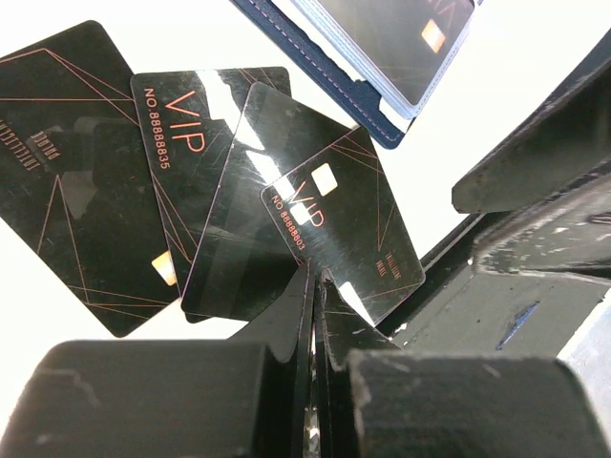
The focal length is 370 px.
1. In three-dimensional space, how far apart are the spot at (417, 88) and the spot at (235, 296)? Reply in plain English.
The spot at (417, 88) and the spot at (235, 296) are 111 millimetres apart.
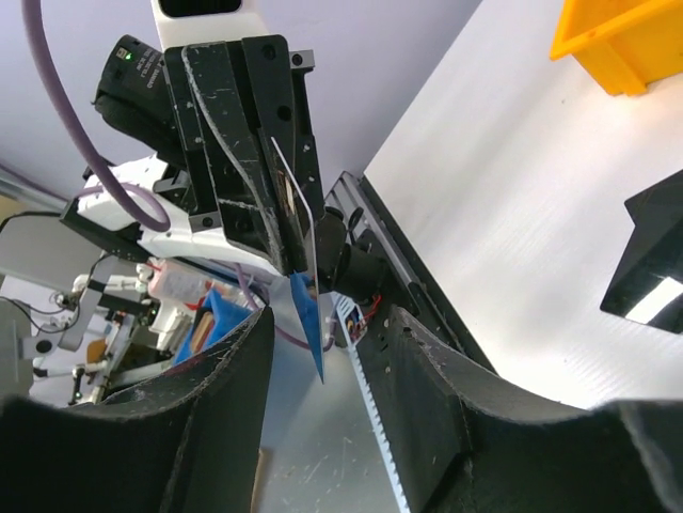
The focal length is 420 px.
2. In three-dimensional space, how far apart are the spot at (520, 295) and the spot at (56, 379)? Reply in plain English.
The spot at (520, 295) and the spot at (56, 379) are 2907 millimetres apart.
